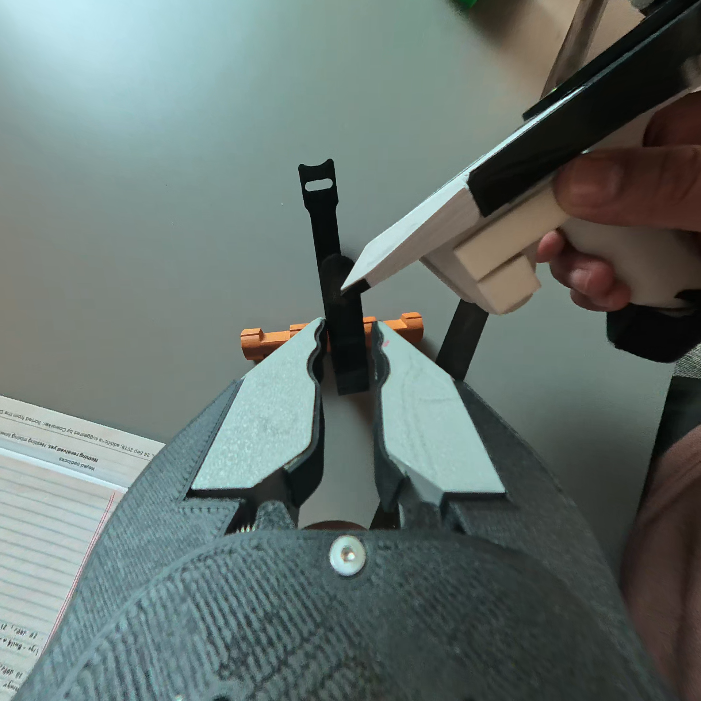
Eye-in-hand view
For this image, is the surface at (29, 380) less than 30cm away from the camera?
Yes
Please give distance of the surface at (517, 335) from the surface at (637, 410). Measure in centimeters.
Around 11cm, point to point.
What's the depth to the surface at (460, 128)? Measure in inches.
Roughly 9in from the viewpoint.
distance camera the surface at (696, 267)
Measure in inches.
The surface at (696, 267) sits about 5in away.
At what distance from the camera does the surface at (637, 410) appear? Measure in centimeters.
The surface at (637, 410) sits about 23cm away.
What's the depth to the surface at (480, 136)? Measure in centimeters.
24cm or so.
